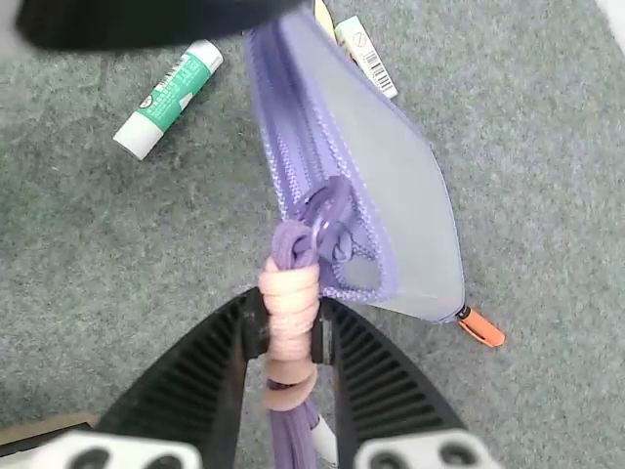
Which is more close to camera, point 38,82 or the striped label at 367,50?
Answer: Point 38,82.
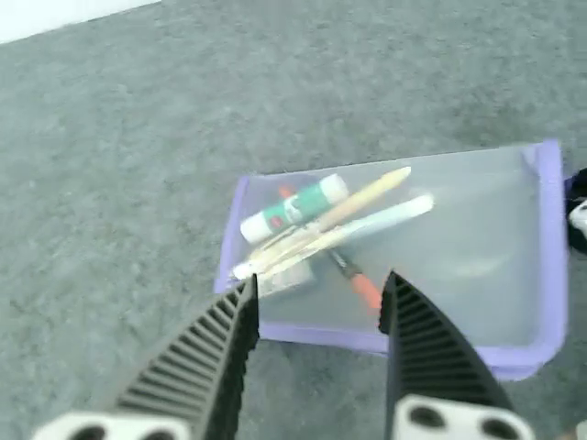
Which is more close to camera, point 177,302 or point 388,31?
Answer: Point 177,302.
